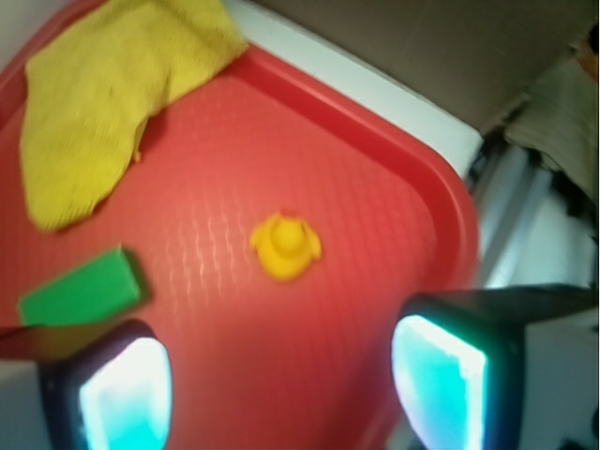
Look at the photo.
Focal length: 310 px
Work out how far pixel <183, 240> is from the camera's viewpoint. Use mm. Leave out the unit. 169
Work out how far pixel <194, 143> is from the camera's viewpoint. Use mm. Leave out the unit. 181
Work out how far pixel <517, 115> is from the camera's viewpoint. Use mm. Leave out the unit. 180
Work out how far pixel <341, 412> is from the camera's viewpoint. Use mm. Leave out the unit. 155
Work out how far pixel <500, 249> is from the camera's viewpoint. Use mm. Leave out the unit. 165
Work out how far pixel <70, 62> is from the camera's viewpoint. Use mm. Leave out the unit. 175
